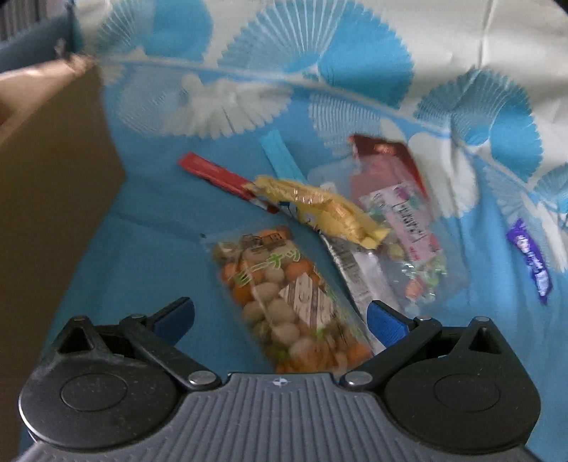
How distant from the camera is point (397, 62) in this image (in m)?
0.28

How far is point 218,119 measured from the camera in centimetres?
28.8

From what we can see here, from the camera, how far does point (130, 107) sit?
0.955ft

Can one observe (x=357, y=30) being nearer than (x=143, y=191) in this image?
No

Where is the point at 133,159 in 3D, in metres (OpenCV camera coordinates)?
(-0.156, -0.083, 0.239)

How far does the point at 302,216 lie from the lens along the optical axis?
20.7 cm

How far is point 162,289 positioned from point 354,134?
255 mm

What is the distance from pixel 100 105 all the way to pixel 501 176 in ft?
1.74

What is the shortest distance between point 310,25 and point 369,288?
13.65 inches

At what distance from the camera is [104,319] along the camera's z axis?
15.2 centimetres

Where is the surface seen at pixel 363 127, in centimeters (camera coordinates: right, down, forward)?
(10.4, -14.1, 30.8)

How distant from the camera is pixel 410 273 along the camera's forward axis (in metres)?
0.20

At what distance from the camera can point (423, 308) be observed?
0.19 meters

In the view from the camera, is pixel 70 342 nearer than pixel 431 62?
Yes

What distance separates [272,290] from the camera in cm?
17.0

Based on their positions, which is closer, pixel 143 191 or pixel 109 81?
pixel 143 191

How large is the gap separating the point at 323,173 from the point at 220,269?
142mm

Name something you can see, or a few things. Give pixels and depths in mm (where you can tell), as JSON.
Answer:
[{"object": "clear candy bag", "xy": [408, 227]}, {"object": "purple wrapper", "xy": [533, 263]}, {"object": "red stick pack", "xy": [220, 177], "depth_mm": 233}, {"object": "yellow packet", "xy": [319, 210], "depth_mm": 196}]
